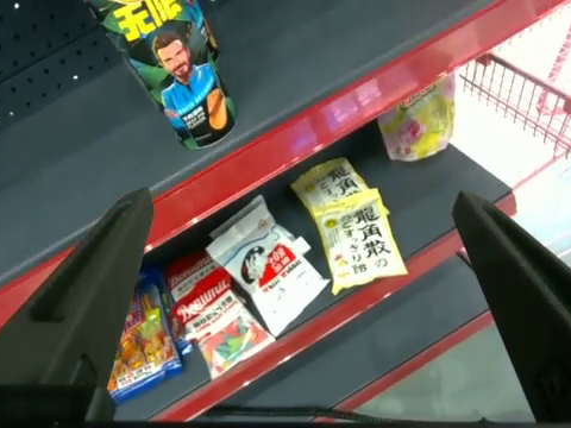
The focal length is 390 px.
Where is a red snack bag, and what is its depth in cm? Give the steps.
Location: (231, 337)
Opposite edges: (193, 286), (244, 360)
Apparent size = sqrt((244 - 193)^2 + (360 - 286)^2) = 90 px
True size: about 16.5 cm
Depth = focal length * true size / apparent size = 390 * 16.5 / 90 = 71.5 cm
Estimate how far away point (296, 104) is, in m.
0.371
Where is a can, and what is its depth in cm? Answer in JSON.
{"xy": [156, 29], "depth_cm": 29.1}
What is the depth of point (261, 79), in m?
0.414
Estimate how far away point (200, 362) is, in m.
0.707
